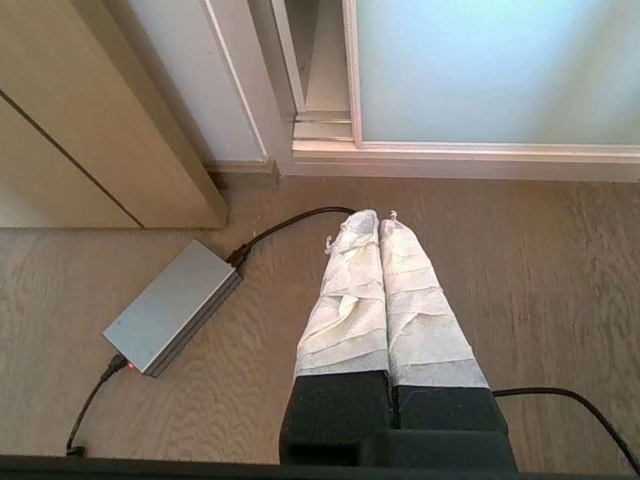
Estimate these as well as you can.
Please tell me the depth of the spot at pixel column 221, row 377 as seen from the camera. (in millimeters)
The camera is 722 millimeters from the spot at pixel column 221, row 377.

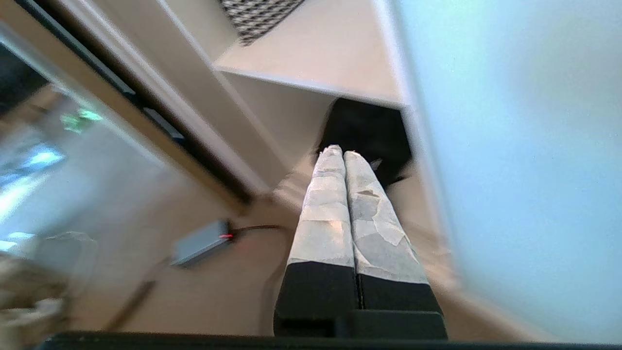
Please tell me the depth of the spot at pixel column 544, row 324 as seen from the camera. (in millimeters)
The camera is 566 millimeters from the spot at pixel column 544, row 324.

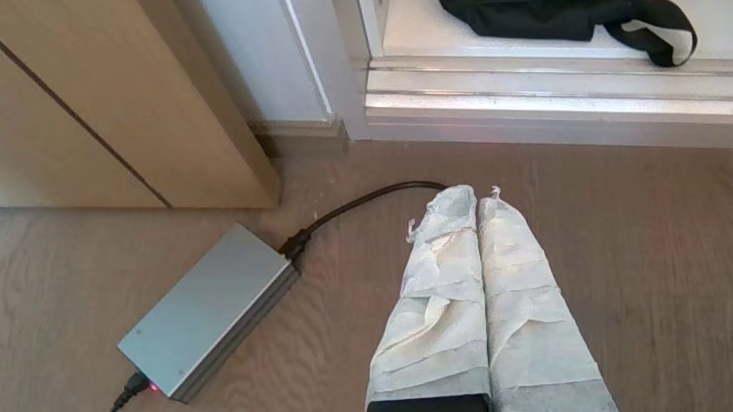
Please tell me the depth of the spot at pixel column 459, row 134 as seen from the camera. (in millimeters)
The camera is 842 millimeters from the spot at pixel column 459, row 134.

